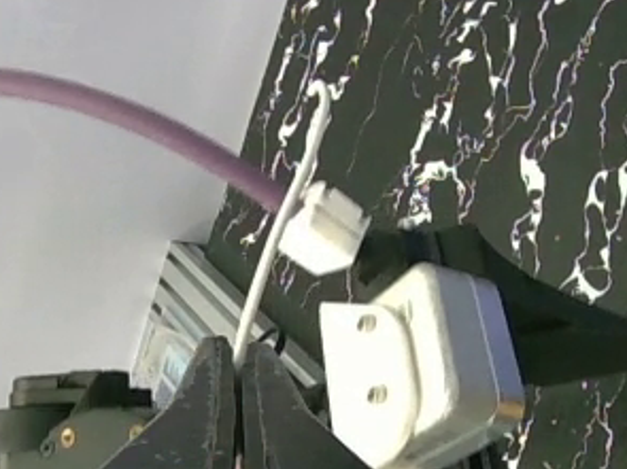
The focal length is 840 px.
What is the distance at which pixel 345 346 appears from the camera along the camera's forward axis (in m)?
0.219

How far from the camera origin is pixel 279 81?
0.740 metres

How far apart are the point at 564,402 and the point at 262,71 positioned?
426 mm

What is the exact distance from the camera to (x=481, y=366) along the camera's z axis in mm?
203

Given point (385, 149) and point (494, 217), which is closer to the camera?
point (494, 217)

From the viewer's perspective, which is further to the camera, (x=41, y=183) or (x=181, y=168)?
(x=181, y=168)

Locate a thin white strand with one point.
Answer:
[273,240]

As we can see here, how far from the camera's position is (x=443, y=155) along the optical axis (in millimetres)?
578

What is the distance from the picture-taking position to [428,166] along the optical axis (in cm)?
58.8

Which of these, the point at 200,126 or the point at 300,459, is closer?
the point at 300,459

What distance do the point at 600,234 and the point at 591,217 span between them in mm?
12

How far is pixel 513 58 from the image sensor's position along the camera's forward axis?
54.0 cm

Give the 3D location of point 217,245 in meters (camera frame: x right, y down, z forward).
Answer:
(-0.093, 0.011, 0.801)

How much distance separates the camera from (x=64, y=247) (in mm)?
804

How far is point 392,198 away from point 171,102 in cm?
28.7

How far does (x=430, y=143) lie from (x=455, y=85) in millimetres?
42

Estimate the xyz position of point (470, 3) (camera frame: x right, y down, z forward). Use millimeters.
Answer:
(105, -156, 573)

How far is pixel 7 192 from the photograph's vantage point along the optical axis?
0.747m
